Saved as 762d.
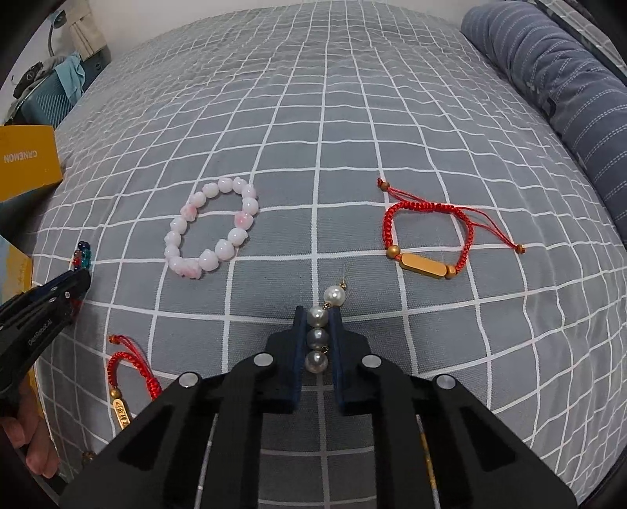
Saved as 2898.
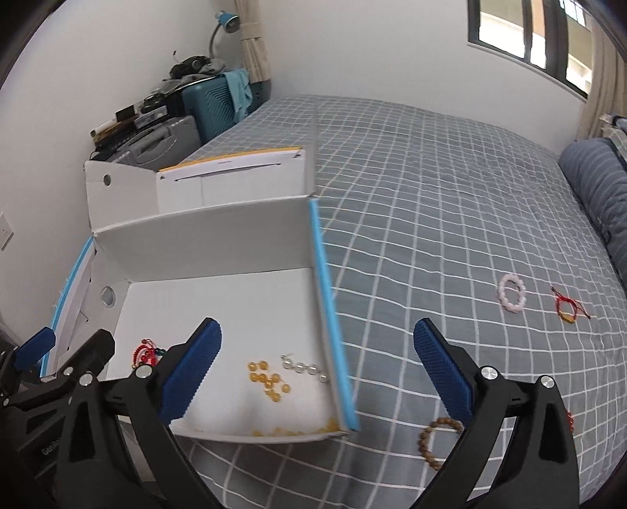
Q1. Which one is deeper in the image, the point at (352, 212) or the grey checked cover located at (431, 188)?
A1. The grey checked cover located at (431, 188)

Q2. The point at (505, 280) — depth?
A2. 30.5 centimetres

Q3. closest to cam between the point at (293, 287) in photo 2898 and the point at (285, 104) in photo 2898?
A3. The point at (293, 287) in photo 2898

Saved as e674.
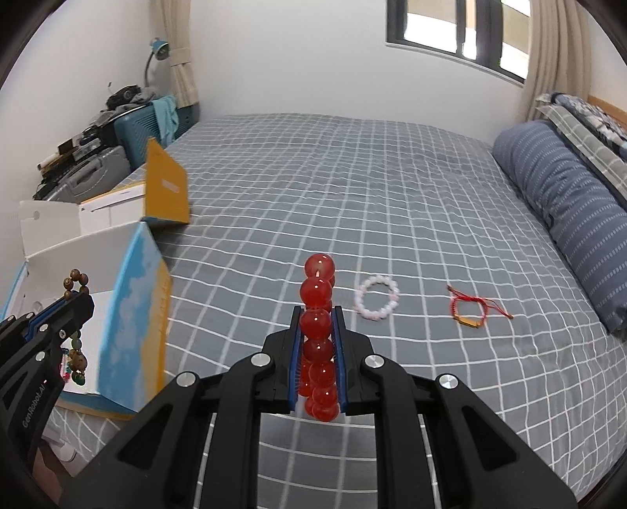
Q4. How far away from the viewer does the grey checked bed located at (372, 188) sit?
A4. 58.9 centimetres

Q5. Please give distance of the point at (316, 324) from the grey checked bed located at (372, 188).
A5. 54.7 centimetres

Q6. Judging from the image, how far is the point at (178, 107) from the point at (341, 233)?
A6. 113.0 centimetres

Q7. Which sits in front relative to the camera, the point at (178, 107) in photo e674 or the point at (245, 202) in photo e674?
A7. The point at (245, 202) in photo e674

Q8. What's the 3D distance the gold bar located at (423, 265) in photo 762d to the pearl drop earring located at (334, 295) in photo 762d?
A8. 5.5 centimetres

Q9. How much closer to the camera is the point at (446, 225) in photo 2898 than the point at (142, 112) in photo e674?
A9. 29.3 centimetres

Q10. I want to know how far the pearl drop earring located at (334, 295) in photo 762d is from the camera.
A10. 12.7 centimetres

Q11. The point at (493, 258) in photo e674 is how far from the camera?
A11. 39.2 centimetres

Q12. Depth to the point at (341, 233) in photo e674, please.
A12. 44.1 centimetres

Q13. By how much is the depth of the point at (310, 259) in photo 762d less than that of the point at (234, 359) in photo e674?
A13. 11.1 centimetres

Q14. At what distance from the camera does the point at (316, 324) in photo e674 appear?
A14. 9.8 centimetres

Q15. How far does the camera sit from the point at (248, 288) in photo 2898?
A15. 32.4 centimetres

